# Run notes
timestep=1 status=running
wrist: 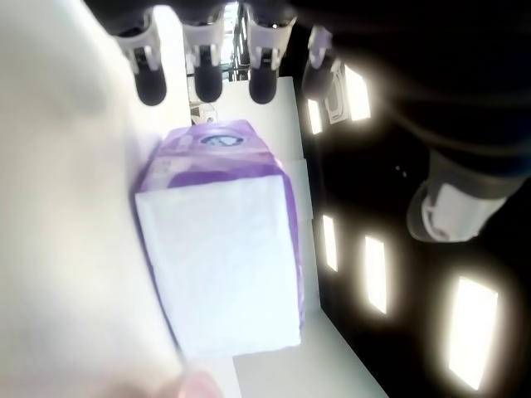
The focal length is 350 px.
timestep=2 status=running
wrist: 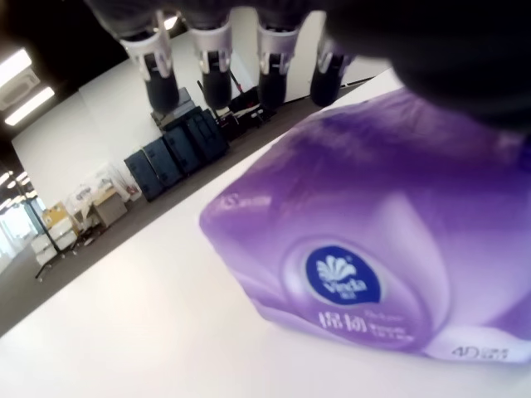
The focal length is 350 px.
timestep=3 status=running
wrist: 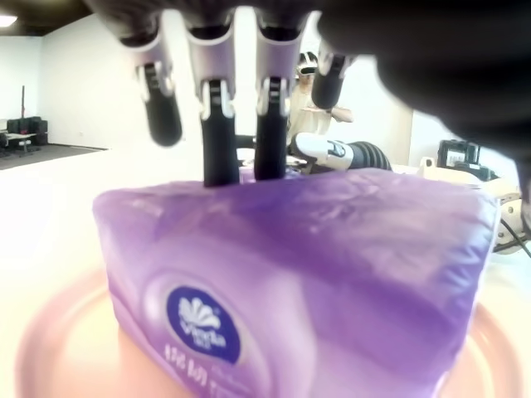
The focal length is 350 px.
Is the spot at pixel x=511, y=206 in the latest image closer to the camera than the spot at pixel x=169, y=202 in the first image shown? No.
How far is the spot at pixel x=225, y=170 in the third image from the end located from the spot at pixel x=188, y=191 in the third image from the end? 18 millimeters.
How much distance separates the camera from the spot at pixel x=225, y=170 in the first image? 136 millimeters.
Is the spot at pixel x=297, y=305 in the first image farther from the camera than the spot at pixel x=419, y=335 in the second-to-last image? Yes.
